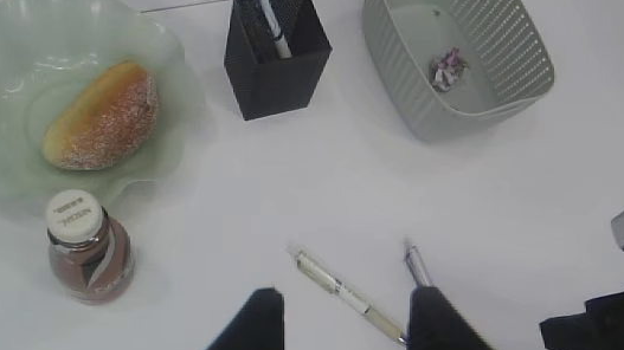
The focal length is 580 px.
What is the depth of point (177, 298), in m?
0.51
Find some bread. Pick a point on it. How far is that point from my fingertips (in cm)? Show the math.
Where the fingertips would meet: at (348, 330), depth ≈ 12.0 cm
Bread: at (111, 118), depth ≈ 49.9 cm
Forward = object depth − fingertip depth = 49.9 − 12.0 = 37.9 cm
Right of the fingertips ≈ -19.5 cm
Down from the fingertips ≈ -8.1 cm
Distance = √(forward² + right² + down²) = √(37.9² + (-19.5)² + (-8.1)²) = 43.4 cm
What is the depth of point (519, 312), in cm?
59.2
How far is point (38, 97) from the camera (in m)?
0.55
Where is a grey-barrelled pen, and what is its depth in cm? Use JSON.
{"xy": [413, 260], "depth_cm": 57.7}
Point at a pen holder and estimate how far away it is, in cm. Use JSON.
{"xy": [271, 84], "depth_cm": 54.3}
